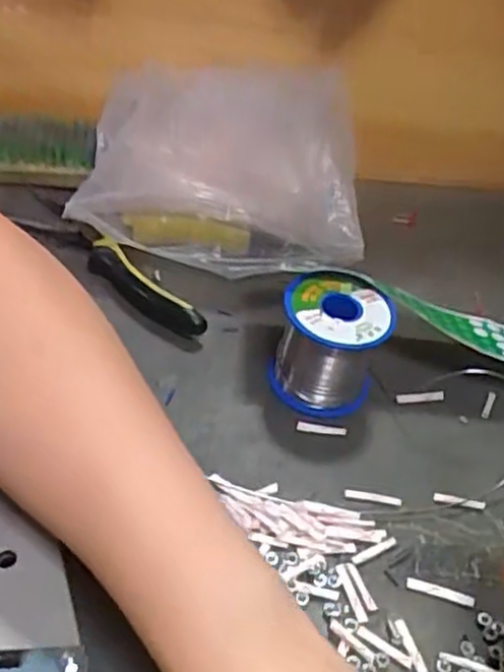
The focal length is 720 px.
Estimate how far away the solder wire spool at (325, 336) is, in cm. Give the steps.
Endpoints: (332, 272), (332, 418)
Actual size ~ 9.0 cm
Size in the image = 418 - 272 = 146 px
Distance from the camera = focal length * actual size / size in the image = 720 * 9.0 / 146 = 44.4 cm
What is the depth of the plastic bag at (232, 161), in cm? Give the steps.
Endpoints: (63, 212), (358, 210)
Actual size ~ 21.5 cm
Size in the image = sqrt((358 - 63)**2 + (212 - 210)**2) = 295 px
Distance from the camera = focal length * actual size / size in the image = 720 * 21.5 / 295 = 52.5 cm
